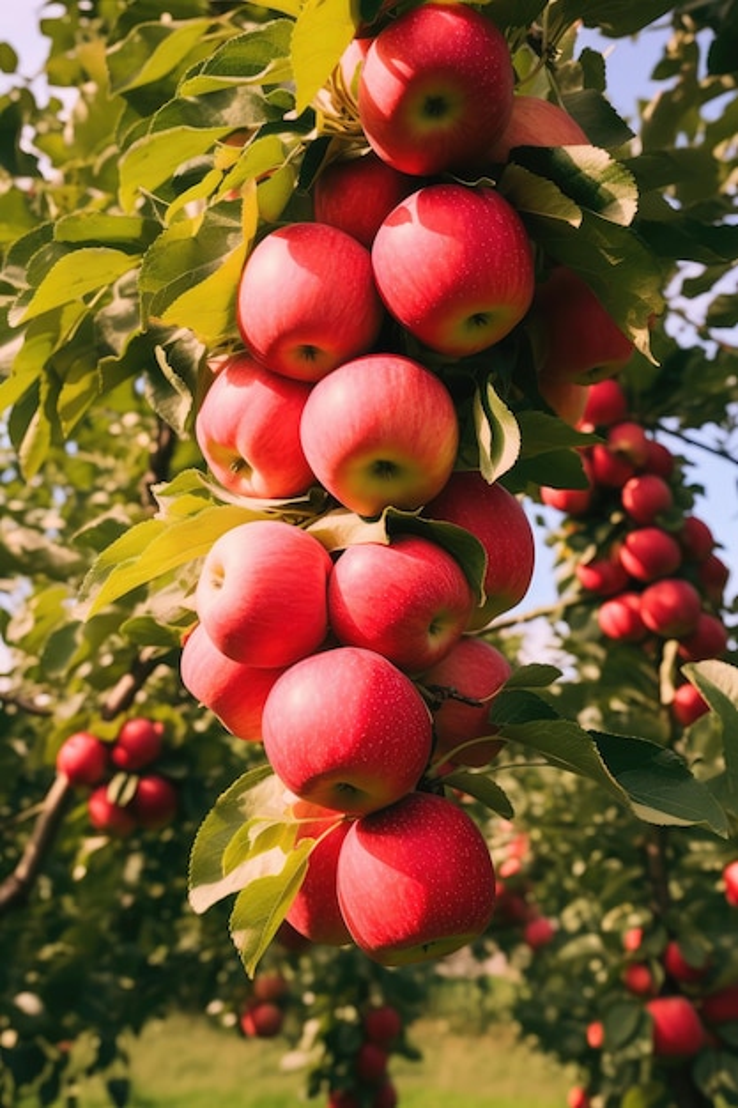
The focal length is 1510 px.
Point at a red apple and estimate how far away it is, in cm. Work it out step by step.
Location: (453, 268)
Edge pixels: (425, 186), (485, 346)
Apparent size = sqrt((485 - 425)**2 + (346 - 186)**2) = 171 px
Actual size ~ 8.1 cm
Distance = focal length * actual size / apparent size = 1510 * 8.1 / 171 = 71.5 cm
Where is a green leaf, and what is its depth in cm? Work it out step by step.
Location: (611, 761)
Edge pixels: (492, 703), (726, 823)
Apparent size = sqrt((726 - 492)**2 + (823 - 703)**2) = 263 px
Actual size ~ 12.0 cm
Distance = focal length * actual size / apparent size = 1510 * 12.0 / 263 = 68.9 cm
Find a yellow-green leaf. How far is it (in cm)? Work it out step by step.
Location: (158, 553)
Edge pixels: (82, 592), (266, 512)
Apparent size = sqrt((266 - 82)**2 + (592 - 512)**2) = 201 px
Actual size ~ 9.9 cm
Distance = focal length * actual size / apparent size = 1510 * 9.9 / 201 = 74.4 cm
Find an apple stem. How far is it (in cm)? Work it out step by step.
Location: (448, 694)
Edge pixels: (420, 689), (489, 700)
Apparent size = sqrt((489 - 420)**2 + (700 - 689)**2) = 70 px
Actual size ~ 3.4 cm
Distance = focal length * actual size / apparent size = 1510 * 3.4 / 70 = 73.3 cm
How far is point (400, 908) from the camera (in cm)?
67.3
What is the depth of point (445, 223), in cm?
71.7
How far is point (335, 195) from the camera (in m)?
0.773
